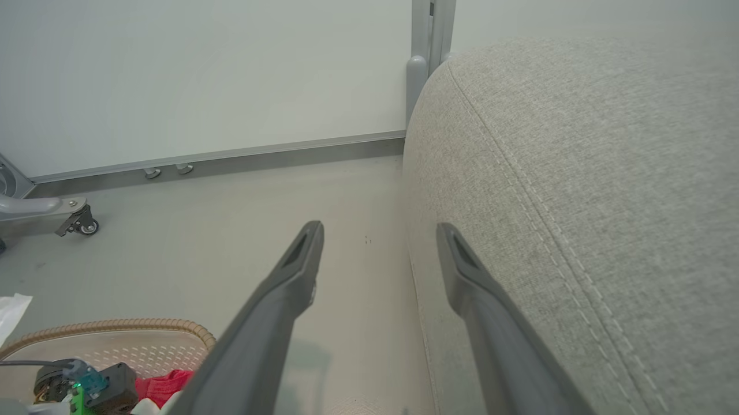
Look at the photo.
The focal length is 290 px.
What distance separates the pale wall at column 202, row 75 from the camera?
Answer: It's about 20.2 in away.
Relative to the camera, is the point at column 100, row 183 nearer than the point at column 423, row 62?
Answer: no
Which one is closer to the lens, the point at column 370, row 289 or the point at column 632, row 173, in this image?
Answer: Going with the point at column 632, row 173.
